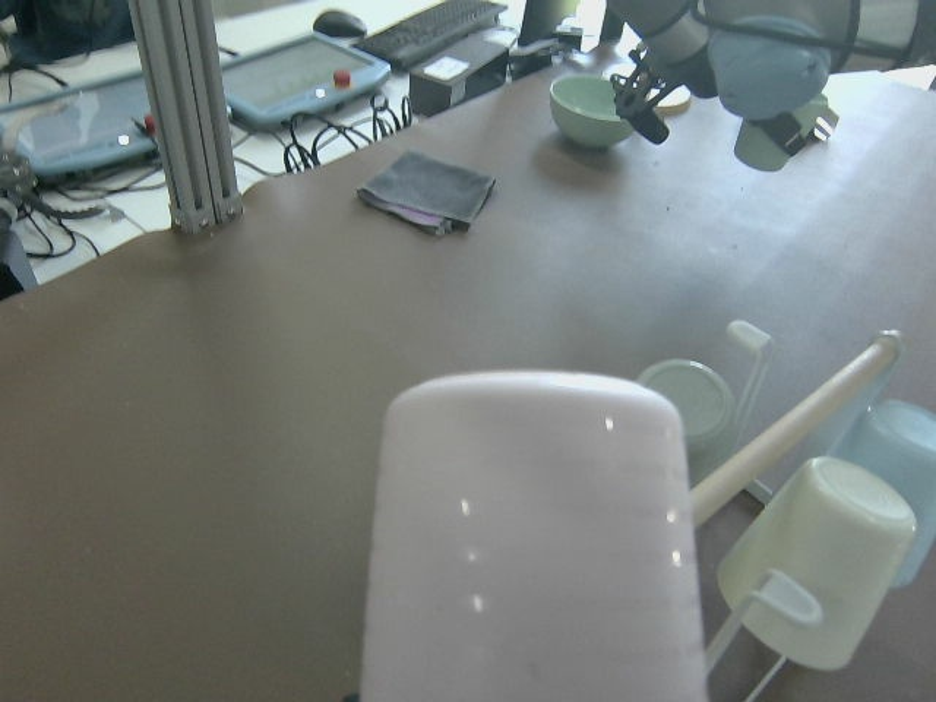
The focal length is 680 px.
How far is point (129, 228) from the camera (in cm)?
86.5
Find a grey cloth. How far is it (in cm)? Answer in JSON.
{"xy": [440, 196], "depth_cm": 78.4}
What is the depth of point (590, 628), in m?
0.104
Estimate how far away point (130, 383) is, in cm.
54.6
